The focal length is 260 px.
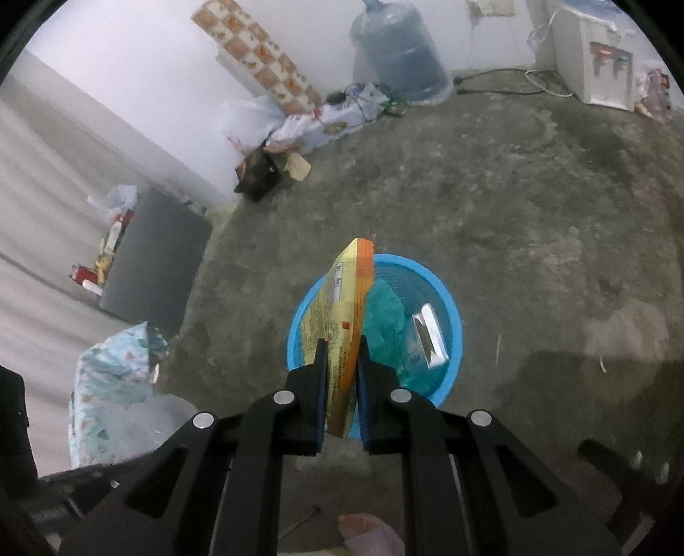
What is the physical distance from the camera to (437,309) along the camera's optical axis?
30.7cm

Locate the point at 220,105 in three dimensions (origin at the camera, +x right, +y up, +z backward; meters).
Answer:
(-0.560, 0.841, -0.943)

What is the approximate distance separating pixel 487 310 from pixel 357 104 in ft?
2.620

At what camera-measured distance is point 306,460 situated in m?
0.516

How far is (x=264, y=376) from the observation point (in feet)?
2.179

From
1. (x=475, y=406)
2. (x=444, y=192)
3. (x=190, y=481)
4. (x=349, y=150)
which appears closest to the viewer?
(x=190, y=481)

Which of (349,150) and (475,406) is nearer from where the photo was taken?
(475,406)

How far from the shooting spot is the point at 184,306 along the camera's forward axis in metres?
1.035

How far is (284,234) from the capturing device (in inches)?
32.95

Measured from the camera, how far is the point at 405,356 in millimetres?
348

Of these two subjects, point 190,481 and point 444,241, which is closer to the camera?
point 190,481

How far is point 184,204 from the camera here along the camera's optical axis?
3.471 feet

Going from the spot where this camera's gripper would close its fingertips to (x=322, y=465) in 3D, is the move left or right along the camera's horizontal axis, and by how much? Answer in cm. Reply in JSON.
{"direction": "left", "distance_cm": 3.7}

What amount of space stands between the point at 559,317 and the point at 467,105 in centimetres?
71.2

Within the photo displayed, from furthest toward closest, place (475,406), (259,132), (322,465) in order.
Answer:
(259,132) > (322,465) > (475,406)

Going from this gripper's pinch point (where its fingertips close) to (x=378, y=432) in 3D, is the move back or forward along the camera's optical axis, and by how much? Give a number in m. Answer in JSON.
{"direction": "back", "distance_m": 0.065}

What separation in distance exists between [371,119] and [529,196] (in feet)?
2.035

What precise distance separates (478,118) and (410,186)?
1.135ft

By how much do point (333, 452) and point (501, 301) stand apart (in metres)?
0.469

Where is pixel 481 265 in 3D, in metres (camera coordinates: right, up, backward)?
(0.289, 0.036, -0.478)

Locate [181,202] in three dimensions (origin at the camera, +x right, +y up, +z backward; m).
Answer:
(-0.749, 0.384, -1.056)

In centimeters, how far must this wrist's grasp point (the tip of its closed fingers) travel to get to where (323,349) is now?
2.6

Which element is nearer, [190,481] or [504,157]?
[190,481]

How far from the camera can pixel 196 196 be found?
3.633 ft

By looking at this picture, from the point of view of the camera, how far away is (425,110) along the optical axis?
0.731 metres

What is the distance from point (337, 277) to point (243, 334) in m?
0.731

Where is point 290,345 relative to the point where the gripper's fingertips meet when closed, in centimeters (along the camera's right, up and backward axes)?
(-7.4, -5.7, -25.8)
